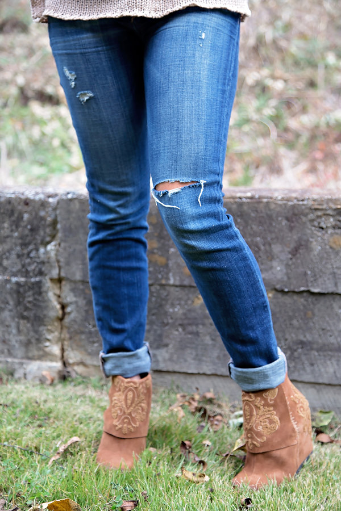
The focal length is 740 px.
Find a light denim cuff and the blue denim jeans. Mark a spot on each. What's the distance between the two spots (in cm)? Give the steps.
Light denim cuff: pixel (260, 375), depth ≈ 133.0 cm
Blue denim jeans: pixel (162, 141), depth ≈ 125.8 cm
Offset across the image ≈ 44.3 cm
Depth offset = 133.0 - 125.8 = 7.2 cm
Distance = sqrt(offset across the image^2 + depth offset^2) = sqrt(44.3^2 + 7.2^2) = 44.9 cm
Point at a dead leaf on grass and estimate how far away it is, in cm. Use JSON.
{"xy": [63, 449], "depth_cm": 150.5}
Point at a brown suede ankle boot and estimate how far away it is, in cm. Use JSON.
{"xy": [274, 435], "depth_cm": 136.5}
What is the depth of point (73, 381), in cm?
199.4
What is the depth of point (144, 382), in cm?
150.1
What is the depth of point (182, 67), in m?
1.243
